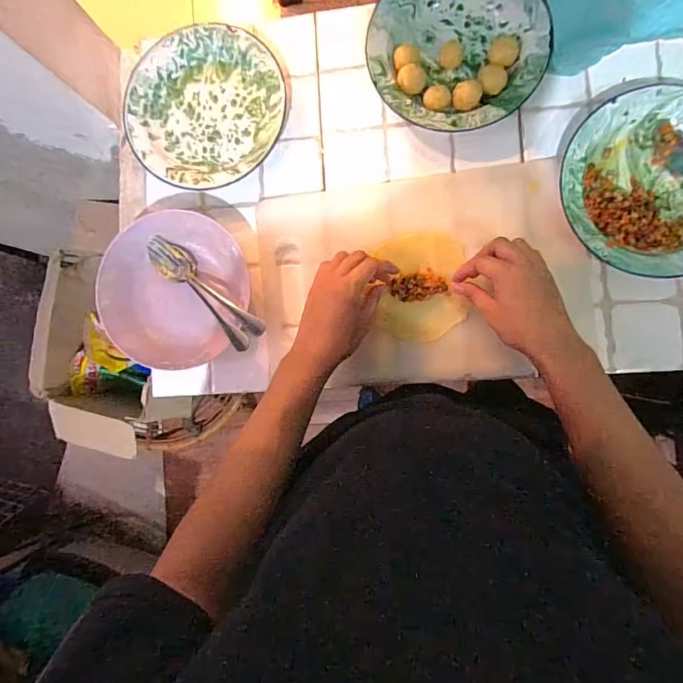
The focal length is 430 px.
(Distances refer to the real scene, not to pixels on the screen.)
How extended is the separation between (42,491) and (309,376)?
1.549 metres

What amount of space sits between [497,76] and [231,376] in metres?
0.503

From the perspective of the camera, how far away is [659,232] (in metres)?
0.502

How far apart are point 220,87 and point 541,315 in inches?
19.77

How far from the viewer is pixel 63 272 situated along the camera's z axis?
87.6 centimetres

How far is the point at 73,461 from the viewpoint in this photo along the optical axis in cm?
145.8

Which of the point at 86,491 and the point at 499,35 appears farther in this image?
the point at 86,491

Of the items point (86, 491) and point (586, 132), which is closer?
point (586, 132)

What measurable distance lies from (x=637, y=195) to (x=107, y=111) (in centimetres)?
68.1

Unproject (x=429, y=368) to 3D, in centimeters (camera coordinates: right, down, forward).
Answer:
(10.9, 3.3, 53.1)

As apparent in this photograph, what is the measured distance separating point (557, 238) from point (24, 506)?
5.805 ft

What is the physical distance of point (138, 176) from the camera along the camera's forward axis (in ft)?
1.957

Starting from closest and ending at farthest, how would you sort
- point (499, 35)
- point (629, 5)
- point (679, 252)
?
1. point (629, 5)
2. point (679, 252)
3. point (499, 35)

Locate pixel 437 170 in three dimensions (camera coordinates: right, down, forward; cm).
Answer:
(12.2, -21.6, 54.5)

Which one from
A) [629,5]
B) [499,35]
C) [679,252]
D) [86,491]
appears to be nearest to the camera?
[629,5]

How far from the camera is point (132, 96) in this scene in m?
0.568

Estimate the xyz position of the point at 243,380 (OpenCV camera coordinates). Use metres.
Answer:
(-0.128, 0.052, 0.565)

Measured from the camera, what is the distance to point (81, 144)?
65.0 cm

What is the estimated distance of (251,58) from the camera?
1.825ft

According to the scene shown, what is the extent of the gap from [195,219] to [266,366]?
206 millimetres

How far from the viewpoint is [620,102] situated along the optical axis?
49.7 cm

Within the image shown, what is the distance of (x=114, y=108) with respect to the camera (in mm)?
592
